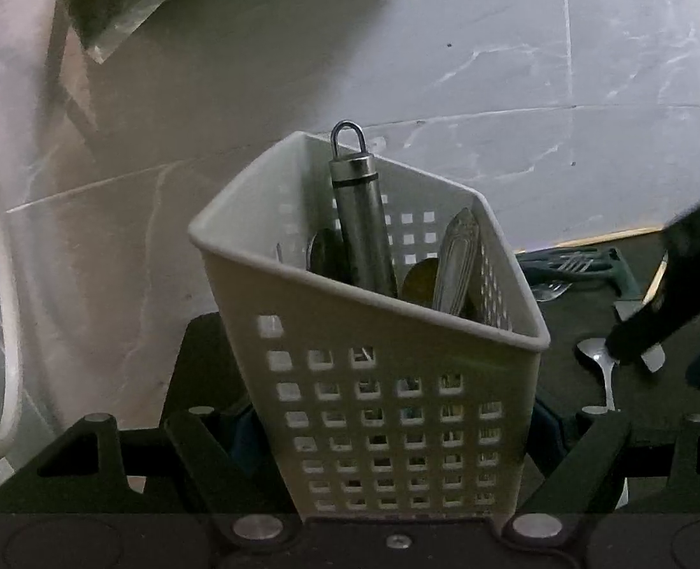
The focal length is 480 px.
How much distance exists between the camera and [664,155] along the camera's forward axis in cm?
41.0

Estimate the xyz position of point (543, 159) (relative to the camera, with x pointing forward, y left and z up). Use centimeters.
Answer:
(40.1, -17.7, 11.5)

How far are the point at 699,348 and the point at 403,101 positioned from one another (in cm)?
30.1

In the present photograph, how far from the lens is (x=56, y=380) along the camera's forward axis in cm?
44.7

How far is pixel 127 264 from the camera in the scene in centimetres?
40.0

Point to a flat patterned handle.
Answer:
[457, 257]

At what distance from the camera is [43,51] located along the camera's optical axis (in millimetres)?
303

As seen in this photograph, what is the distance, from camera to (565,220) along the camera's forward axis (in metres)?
0.43

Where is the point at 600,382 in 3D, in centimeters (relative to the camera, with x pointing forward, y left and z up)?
(27.0, -15.9, -6.4)

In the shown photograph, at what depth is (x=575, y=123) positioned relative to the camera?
0.39 meters

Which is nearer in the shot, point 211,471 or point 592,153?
point 211,471

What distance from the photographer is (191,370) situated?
13.80 inches

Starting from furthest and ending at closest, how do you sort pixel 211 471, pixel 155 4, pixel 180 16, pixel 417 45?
pixel 417 45, pixel 180 16, pixel 155 4, pixel 211 471

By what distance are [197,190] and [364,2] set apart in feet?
0.67

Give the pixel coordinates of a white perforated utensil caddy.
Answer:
(387, 346)

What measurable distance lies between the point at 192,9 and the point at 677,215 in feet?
1.75

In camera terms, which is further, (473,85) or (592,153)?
(592,153)

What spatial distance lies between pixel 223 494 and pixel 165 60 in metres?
0.35

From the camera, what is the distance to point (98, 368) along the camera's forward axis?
0.45 metres
